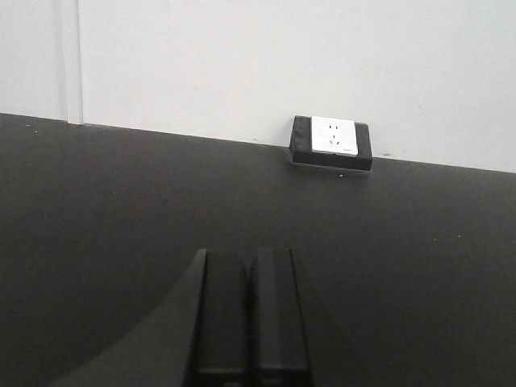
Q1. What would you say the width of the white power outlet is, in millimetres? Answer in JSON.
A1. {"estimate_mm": 87}

